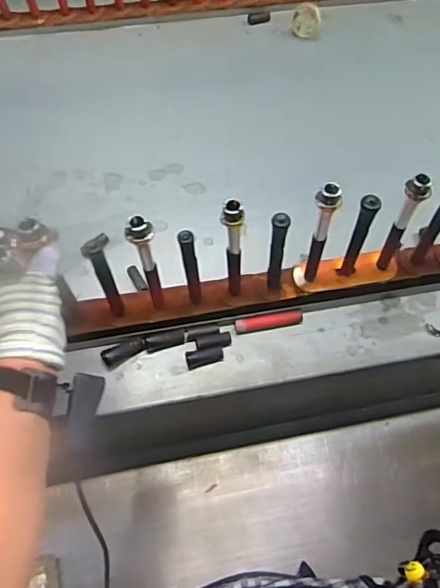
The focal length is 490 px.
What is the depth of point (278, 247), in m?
0.593
